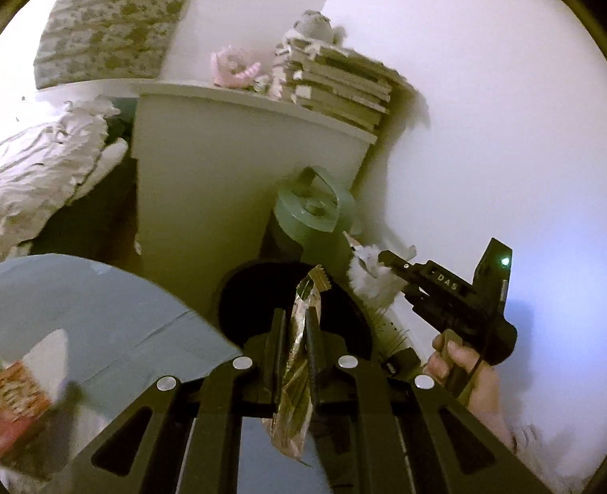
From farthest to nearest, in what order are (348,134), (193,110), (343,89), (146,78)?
(146,78), (348,134), (343,89), (193,110)

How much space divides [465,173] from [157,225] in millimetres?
715

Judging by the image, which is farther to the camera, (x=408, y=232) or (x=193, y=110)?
(x=408, y=232)

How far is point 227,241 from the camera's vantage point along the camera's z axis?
653 mm

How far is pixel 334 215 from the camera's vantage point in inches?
18.54

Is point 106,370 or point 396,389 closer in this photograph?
point 396,389

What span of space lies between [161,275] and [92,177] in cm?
45.7

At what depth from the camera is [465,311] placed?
17.5 centimetres

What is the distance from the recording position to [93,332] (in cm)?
16.7

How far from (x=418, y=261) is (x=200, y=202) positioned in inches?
20.41

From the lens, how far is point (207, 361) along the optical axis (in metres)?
0.20

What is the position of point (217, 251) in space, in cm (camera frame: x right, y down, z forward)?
(-24.3, 1.3, 66.7)

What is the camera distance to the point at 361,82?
0.47 m

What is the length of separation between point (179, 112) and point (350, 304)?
20.46 inches

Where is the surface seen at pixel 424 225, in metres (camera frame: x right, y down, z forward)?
(0.251, -0.046, 0.468)

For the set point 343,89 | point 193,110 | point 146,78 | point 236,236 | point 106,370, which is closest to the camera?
point 106,370

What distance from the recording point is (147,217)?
1.755 feet

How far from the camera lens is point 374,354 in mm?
363

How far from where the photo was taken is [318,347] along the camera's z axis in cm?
8.3

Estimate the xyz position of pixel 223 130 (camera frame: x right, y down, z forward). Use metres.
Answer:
(-0.170, -0.253, 0.468)

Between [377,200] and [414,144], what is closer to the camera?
[414,144]

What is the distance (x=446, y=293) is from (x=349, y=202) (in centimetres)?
28.7

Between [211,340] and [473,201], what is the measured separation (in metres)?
0.46
